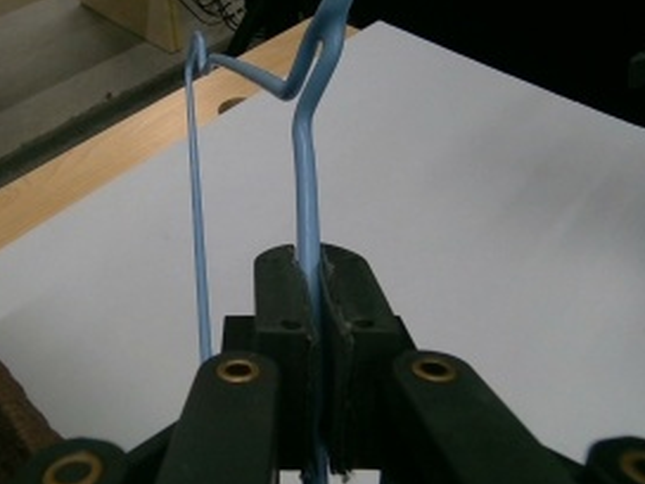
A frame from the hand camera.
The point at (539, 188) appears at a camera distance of 0.517 m.
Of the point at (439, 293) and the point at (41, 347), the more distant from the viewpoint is the point at (439, 293).
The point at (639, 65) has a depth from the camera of 0.424 m.
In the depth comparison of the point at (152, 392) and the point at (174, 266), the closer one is the point at (152, 392).
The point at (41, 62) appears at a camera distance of 1.643 m.
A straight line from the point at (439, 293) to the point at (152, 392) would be 0.235 m long.
